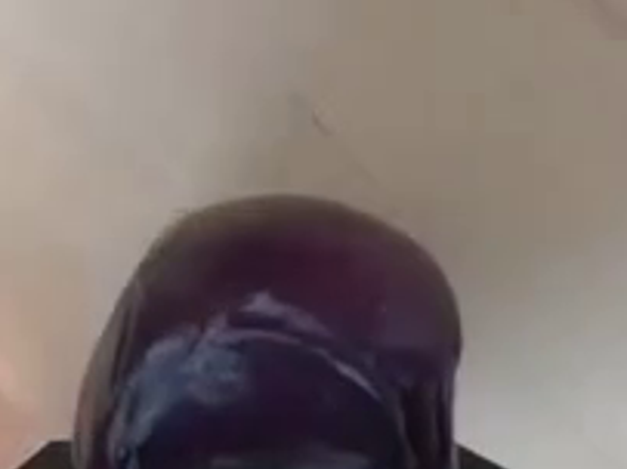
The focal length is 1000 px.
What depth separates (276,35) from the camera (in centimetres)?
11.3

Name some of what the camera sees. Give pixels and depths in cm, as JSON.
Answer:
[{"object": "smooth dark purple vegetable", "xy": [264, 455], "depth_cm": 8.1}]

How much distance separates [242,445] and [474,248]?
0.161 ft

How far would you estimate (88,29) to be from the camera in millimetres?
116

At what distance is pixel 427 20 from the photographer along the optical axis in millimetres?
109

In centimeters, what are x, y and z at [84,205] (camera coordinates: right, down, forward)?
(-3.0, -0.4, 12.9)

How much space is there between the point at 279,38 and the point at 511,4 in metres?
0.024

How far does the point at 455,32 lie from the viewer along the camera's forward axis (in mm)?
109

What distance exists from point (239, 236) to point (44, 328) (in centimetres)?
6.4

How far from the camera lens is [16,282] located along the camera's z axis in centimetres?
13.7

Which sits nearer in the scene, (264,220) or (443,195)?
(264,220)

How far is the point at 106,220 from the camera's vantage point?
129 millimetres

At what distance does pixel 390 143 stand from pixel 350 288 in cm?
3.5

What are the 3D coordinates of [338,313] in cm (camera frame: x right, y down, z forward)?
(0.2, 0.7, 8.4)

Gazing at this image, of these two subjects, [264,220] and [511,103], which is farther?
[511,103]

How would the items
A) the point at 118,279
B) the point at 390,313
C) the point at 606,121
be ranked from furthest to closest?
the point at 118,279 → the point at 606,121 → the point at 390,313

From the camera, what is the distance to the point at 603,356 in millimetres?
125

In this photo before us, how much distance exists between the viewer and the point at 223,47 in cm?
11.5
